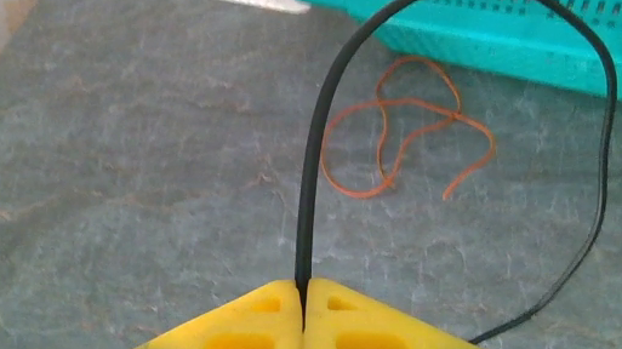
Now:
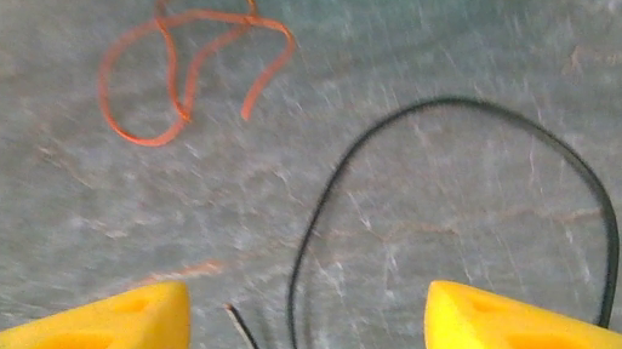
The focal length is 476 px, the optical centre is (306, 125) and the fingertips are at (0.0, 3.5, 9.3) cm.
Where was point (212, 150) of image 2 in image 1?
[404, 214]
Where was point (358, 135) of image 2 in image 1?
[536, 235]
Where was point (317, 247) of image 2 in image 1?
[482, 320]
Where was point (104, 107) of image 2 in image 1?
[319, 155]
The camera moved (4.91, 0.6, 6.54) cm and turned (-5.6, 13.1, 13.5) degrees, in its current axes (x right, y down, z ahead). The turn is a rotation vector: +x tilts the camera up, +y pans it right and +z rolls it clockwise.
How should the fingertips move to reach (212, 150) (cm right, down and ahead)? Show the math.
In image 1: (404, 214)
Lens distortion: small
Without the rotation = (404, 214) rotated by (5.6, -13.1, -13.5) degrees = (306, 153)
Disparity in x = 306 − 212 = 94 px
Pixels from centre = 306 − 306 = 0 px
Depth = (focal length × move right − pixels from centre × move ahead) / disparity = (476 × 4.91 − 0 × 6.54) / 94 = (2337.16 − 0) / 94 = 2337.16 / 94 = 24.9 cm
Right of the camera = (x − centre x) × depth / focal length = (212 − 306) × 24.9 / 476 = -4.9 cm
Down from the camera = (y − centre y) × depth / focal length = (150 − 125) × 24.9 / 476 = 1.3 cm
Offset = (right, down, depth) − fingertips = (-4.9, 1.3, 24.9) − (0.0, 3.5, 9.3) = (-4.9, -2.2, 15.6) cm
Would the fingertips close on that exact spot? no
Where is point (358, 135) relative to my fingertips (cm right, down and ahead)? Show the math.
In image 1: (536, 235)
Lens distortion: small
Without the rotation = (536, 235) rotated by (5.6, -13.1, -13.5) degrees = (424, 141)
Disparity in x = 424 − 358 = 66 px
Pixels from centre = 424 − 306 = 118 px
Depth = (focal length × move right − pixels from centre × move ahead) / disparity = (476 × 4.91 − 118 × 6.54) / 66 = (2337.16 − 771.72) / 66 = 1565.44 / 66 = 23.7 cm
Right of the camera = (x − centre x) × depth / focal length = (358 − 306) × 23.7 / 476 = 2.6 cm
Down from the camera = (y − centre y) × depth / focal length = (135 − 125) × 23.7 / 476 = 0.5 cm
Offset = (right, down, depth) − fingertips = (2.6, 0.5, 23.7) − (0.0, 3.5, 9.3) = (2.6, -3.0, 14.4) cm
Would the fingertips close on that exact spot? no
